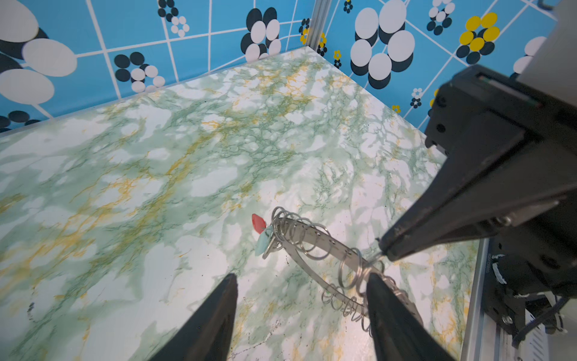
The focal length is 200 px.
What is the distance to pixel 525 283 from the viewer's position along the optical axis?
36.3cm

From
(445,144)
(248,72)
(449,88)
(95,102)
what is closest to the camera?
(449,88)

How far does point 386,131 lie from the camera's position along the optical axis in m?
0.573

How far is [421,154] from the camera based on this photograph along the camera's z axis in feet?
1.828

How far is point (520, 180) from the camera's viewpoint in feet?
0.271

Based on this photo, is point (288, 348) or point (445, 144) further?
point (288, 348)

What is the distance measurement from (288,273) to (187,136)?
0.978ft

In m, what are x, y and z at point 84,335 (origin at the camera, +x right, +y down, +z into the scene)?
(-0.232, 0.168, 0.216)

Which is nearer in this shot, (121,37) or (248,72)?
(121,37)

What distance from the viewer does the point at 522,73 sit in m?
0.105

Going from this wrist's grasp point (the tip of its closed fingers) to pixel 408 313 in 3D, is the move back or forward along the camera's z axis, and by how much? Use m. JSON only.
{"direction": "back", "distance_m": 0.024}

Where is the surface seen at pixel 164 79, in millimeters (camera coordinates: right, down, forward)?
(-312, -189, 460)

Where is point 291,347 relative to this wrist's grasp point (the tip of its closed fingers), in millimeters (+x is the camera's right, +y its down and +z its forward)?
(-12, 163, 162)

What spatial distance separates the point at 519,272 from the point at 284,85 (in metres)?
0.624

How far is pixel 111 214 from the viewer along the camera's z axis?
0.282 m

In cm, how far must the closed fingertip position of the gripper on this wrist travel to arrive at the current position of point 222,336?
3.6

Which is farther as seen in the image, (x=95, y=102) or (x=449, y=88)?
(x=95, y=102)

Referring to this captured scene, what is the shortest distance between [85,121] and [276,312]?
431mm

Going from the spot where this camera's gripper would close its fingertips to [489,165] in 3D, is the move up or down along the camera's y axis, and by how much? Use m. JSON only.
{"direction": "up", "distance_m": 0.052}

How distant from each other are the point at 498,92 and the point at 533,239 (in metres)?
0.078

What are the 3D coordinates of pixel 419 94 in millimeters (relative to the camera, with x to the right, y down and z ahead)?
(372, -212, 636)

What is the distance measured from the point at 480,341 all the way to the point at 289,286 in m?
0.324

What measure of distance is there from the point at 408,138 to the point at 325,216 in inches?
14.84

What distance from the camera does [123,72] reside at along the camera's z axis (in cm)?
39.5

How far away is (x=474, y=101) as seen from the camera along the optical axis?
0.354 feet

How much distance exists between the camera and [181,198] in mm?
320

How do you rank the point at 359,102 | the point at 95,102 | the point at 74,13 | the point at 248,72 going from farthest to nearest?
the point at 359,102
the point at 248,72
the point at 95,102
the point at 74,13
